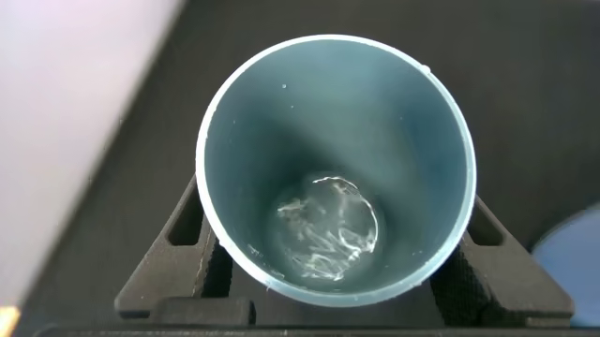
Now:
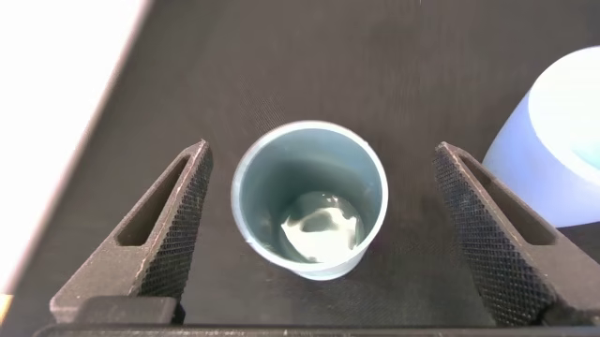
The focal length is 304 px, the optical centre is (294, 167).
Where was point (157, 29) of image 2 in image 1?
[188, 22]
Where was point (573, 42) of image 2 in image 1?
out of view
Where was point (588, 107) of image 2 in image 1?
out of view
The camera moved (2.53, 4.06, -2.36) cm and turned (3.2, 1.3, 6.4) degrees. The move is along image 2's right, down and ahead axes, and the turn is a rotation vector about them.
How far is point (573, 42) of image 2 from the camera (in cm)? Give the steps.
In image 1: out of view, so can't triangulate
Depth ~ 27.7 cm
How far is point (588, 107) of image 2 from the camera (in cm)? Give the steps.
In image 1: out of view, so can't triangulate
Depth ~ 16.5 cm
